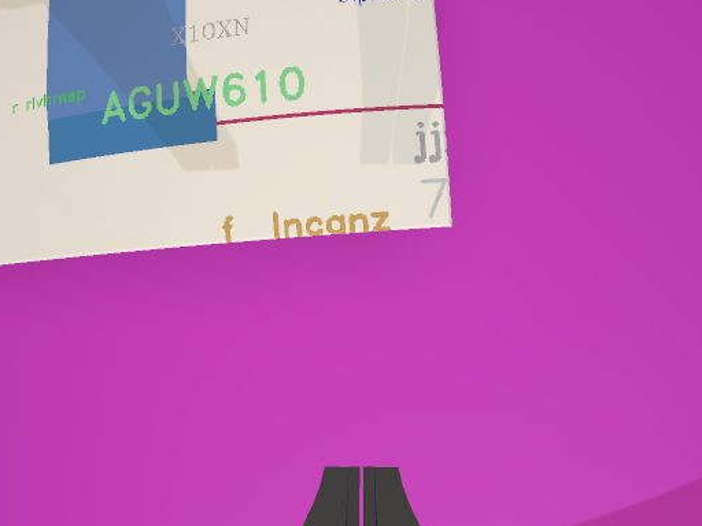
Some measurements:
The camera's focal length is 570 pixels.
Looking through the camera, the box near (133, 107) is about 0.147 m away.
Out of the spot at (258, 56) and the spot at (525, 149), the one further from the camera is the spot at (525, 149).
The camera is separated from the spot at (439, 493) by 0.259 m.
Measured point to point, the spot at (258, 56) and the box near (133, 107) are 0.038 m apart.
